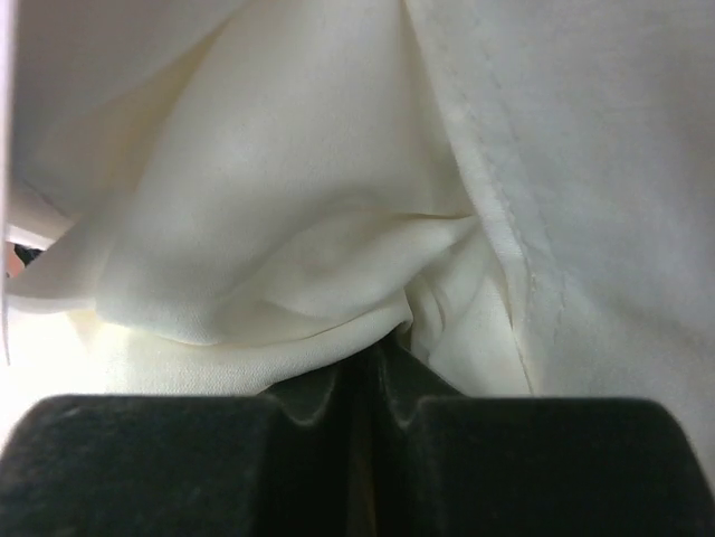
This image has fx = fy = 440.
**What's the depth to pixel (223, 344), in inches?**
4.2 inches.

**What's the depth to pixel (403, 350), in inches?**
4.2 inches.

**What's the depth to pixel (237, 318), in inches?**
4.3 inches.

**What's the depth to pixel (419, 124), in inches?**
4.1 inches.

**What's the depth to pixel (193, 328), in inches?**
4.1 inches.

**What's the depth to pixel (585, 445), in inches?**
1.2 inches.

